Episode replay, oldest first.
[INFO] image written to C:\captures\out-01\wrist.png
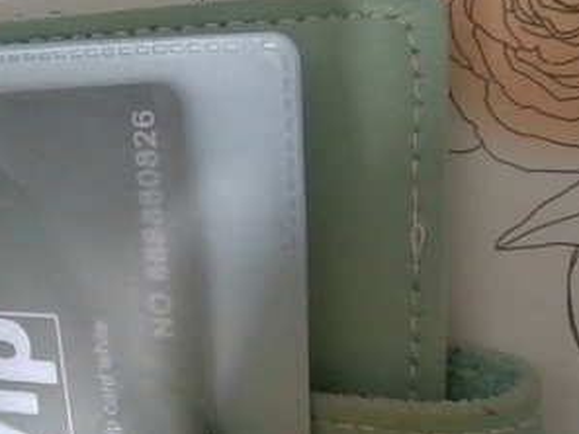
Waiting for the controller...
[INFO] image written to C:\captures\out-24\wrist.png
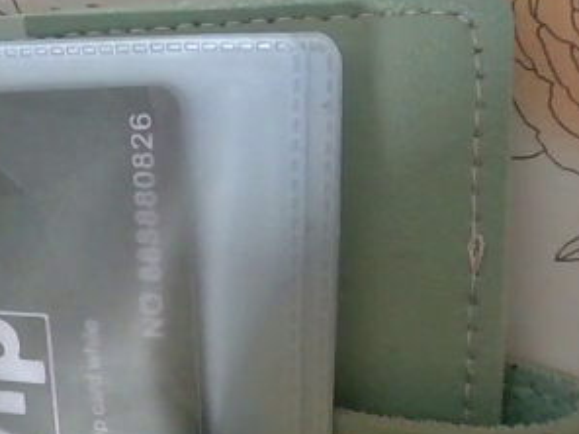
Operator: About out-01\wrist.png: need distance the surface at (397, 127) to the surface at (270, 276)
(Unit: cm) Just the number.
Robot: 2.2
